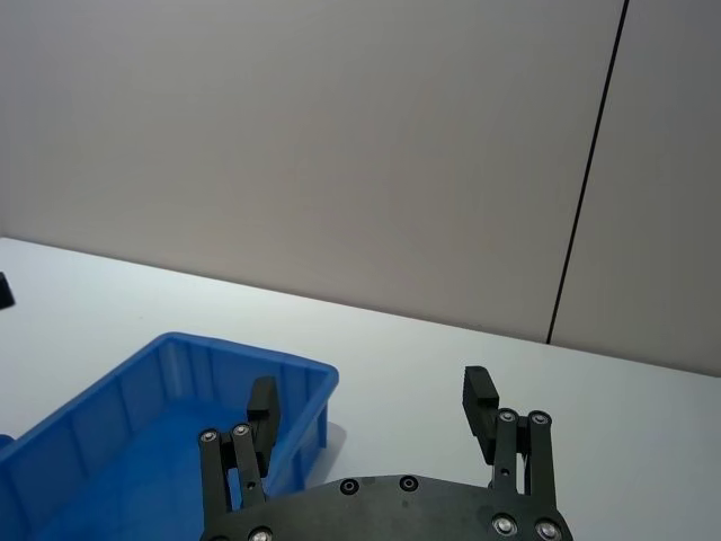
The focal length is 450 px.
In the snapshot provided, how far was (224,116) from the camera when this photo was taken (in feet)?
1.949

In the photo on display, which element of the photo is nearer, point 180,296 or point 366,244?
point 366,244

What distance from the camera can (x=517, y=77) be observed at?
0.456 m

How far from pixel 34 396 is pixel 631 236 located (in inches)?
25.11

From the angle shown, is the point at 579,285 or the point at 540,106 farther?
the point at 579,285

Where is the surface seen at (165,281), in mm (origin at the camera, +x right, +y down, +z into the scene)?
(-298, 16, 681)

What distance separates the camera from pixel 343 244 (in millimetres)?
601

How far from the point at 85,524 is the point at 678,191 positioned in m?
0.590

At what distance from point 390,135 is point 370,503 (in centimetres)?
47.7

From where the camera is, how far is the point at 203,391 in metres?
0.423

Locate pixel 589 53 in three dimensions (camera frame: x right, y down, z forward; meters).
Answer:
(0.225, -0.211, 0.427)

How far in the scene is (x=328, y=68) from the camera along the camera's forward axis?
1.718 feet

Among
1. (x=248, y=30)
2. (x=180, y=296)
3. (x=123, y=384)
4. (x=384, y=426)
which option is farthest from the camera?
(x=180, y=296)

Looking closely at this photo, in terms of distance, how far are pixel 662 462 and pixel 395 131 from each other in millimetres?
419

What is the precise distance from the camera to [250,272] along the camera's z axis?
67.4 centimetres

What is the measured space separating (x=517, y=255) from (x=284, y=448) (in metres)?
0.357

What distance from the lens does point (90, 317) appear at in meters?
0.578

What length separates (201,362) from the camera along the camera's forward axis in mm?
410

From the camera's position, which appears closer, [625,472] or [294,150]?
[625,472]

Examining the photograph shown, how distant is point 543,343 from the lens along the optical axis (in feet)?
1.806

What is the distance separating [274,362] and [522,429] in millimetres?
275

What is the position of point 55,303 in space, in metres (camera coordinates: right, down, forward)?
(-0.418, 0.045, 0.607)

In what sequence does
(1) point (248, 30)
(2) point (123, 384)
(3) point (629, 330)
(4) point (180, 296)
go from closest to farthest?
1. (2) point (123, 384)
2. (3) point (629, 330)
3. (1) point (248, 30)
4. (4) point (180, 296)
